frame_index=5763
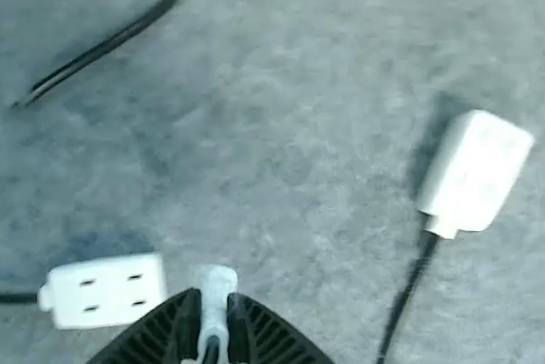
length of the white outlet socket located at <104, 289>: 6.0 cm
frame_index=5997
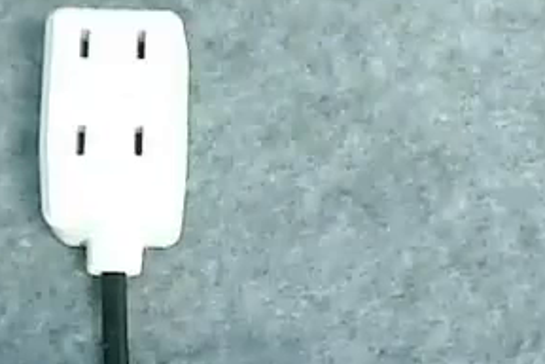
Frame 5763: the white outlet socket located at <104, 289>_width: 3.0 cm
